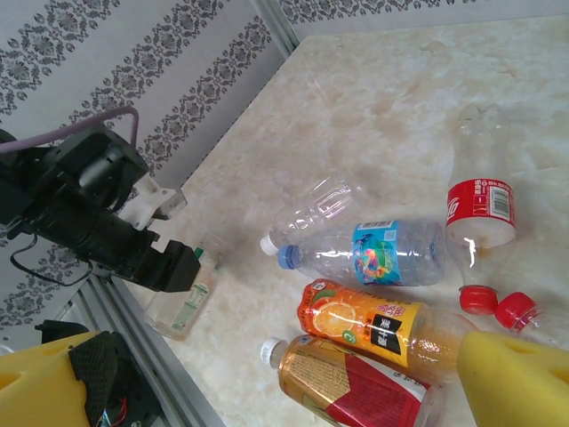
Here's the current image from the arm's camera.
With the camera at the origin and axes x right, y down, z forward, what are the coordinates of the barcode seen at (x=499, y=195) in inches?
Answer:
(8.1, -0.8, 13.1)
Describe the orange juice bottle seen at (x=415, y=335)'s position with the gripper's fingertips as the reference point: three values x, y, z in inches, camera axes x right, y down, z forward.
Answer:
(4.4, 2.7, 8.2)
